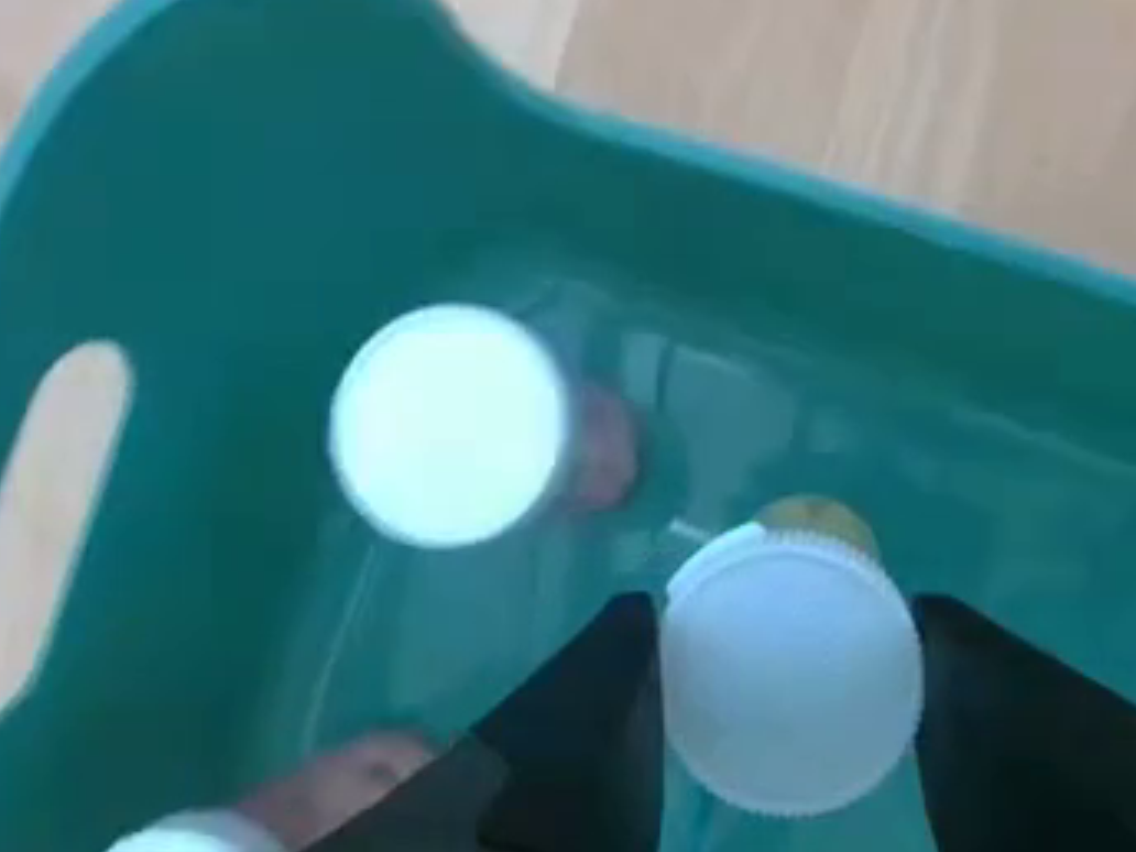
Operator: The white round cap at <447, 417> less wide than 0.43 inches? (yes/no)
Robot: No
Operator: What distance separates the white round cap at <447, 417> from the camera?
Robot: 0.114 metres
